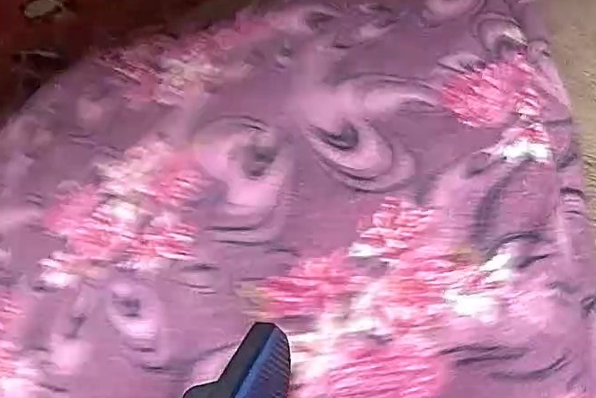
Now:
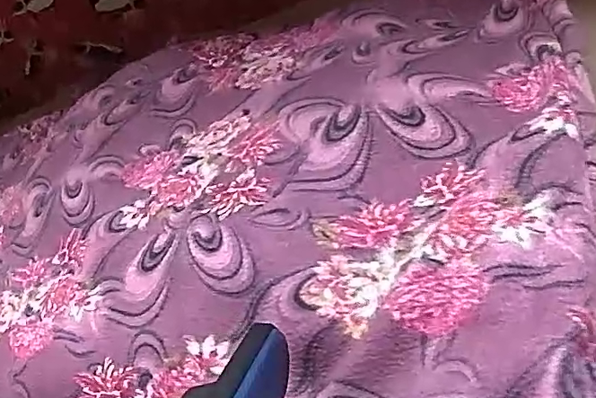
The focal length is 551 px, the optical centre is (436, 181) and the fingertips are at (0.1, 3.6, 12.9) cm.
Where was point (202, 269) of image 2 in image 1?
[123, 338]
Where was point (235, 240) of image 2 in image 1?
[155, 303]
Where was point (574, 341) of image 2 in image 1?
out of view
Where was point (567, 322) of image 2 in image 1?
out of view
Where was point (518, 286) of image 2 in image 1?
[482, 374]
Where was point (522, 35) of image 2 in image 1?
[474, 17]
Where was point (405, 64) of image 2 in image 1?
[335, 64]
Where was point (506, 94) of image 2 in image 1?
[457, 99]
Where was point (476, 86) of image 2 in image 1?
[420, 91]
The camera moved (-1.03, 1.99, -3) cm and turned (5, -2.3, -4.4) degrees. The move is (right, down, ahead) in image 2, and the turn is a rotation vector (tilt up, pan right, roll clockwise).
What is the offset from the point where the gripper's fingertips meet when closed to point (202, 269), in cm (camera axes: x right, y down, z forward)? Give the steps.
Match in image 1: (123, 338)
Lens distortion: too large to triangulate
Depth ≈ 15.4 cm
Right of the camera ≈ -7.1 cm
Down from the camera ≈ 2.6 cm
From the fingertips = (right, down, depth) − fingertips = (-7.1, 2.6, 15.4) − (0.1, 3.6, 12.9) = (-7.2, -1.0, 2.5) cm
Between the fingers? no
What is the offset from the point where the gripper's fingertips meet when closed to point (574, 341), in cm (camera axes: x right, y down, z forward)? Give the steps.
Match in image 1: out of view, so can't triangulate
Depth ≈ 11.3 cm
Right of the camera ≈ 3.0 cm
Down from the camera ≈ 3.5 cm
From the fingertips = (right, down, depth) − fingertips = (3.0, 3.5, 11.3) − (0.1, 3.6, 12.9) = (2.9, -0.1, -1.6) cm
Between the fingers? maybe
